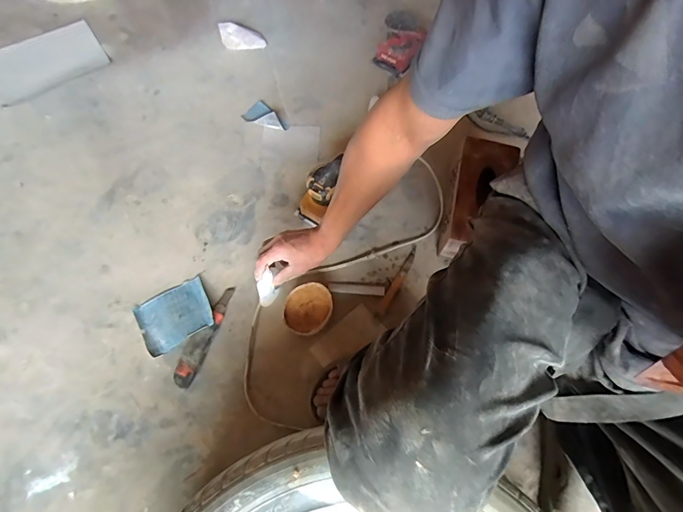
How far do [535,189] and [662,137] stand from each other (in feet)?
0.521

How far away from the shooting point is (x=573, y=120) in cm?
24.3

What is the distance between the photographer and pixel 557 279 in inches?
12.06

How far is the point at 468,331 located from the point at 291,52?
41.31 inches

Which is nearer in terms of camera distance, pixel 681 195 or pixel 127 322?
pixel 681 195

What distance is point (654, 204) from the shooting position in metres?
0.236

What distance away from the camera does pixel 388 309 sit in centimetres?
70.7

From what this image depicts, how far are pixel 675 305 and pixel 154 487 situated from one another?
73.0 cm

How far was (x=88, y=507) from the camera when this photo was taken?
22.87 inches

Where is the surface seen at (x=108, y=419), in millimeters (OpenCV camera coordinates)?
(-407, 286, 637)

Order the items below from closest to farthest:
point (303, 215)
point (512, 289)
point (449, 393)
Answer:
point (449, 393) < point (512, 289) < point (303, 215)

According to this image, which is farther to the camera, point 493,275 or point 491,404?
point 493,275

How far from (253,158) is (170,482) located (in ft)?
2.205

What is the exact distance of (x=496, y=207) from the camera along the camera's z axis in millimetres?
396

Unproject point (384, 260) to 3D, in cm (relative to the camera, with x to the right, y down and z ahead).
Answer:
(9.0, 1.0, 75.9)

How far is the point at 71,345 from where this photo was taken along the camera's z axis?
68.7 cm

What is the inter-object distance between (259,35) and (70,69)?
0.570 m

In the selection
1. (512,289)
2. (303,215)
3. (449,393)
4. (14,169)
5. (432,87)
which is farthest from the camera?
(14,169)

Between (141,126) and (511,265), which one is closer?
(511,265)

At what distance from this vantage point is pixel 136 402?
647mm

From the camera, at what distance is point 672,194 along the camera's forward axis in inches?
8.62

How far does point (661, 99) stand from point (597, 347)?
241 millimetres

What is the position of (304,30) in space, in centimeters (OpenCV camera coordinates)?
(-10.8, -67.0, 108.8)
